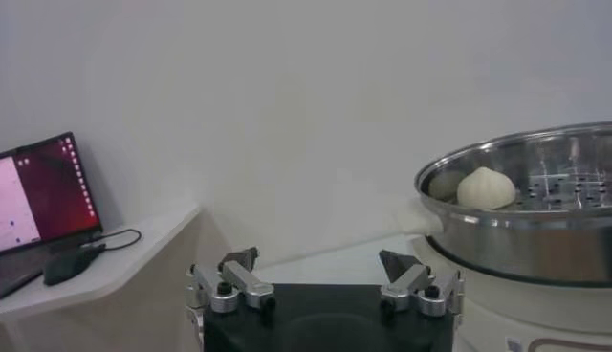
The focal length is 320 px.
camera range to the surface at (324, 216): 762 millimetres
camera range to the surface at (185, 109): 723 millimetres
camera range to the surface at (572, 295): 281 millimetres
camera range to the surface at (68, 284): 499 millimetres
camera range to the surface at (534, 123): 657 millimetres
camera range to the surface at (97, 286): 457 millimetres
